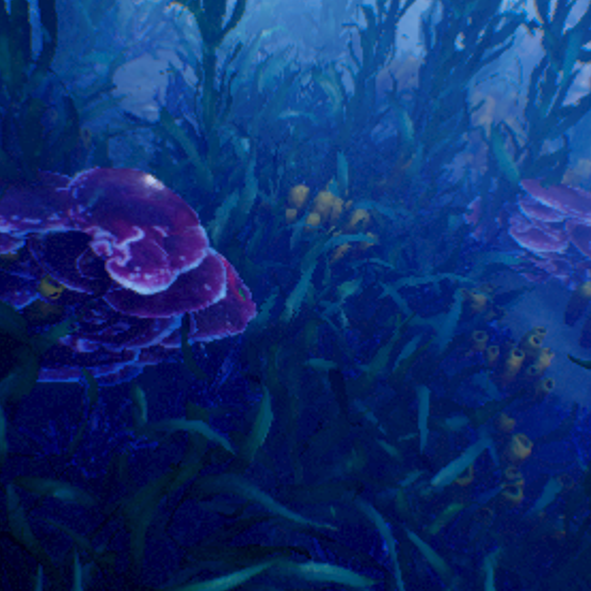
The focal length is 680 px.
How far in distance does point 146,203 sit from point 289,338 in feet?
5.46

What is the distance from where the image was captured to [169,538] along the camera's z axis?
12.1 ft

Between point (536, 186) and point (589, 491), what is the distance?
392 centimetres

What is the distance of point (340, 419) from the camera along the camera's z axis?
4326 mm

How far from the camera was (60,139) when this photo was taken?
444cm

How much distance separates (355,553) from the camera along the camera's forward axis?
3952 millimetres

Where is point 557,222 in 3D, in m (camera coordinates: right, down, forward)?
(2.58, -0.73, 6.73)

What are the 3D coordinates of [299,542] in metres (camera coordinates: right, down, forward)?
(0.02, 1.47, 4.12)

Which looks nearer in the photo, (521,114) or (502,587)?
(502,587)

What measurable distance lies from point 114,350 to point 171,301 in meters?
0.46

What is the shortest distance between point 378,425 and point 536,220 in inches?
129

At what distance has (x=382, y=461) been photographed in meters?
4.60

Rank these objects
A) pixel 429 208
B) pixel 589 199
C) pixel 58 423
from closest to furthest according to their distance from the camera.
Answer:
pixel 58 423 < pixel 589 199 < pixel 429 208

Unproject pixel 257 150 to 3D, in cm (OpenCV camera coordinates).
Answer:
(-37, -140, 646)

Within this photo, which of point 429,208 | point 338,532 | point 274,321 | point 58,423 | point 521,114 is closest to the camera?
point 58,423

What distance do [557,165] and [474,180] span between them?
5.75ft

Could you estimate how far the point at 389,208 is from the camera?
21.5 ft

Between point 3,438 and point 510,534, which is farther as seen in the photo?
point 510,534

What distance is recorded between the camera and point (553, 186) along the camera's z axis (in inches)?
270

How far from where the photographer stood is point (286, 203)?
6.13m

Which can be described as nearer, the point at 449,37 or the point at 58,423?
the point at 58,423

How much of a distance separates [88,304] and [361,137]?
4300mm

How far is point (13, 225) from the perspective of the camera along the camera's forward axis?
3677mm
